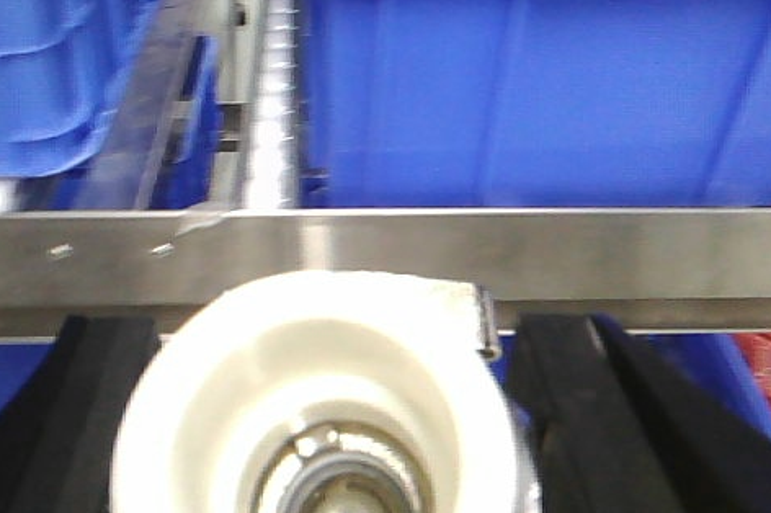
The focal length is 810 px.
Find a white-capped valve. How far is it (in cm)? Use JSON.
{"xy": [301, 417], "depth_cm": 11.0}
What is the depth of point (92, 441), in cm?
9.1
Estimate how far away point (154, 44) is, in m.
0.62
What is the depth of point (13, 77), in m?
0.47
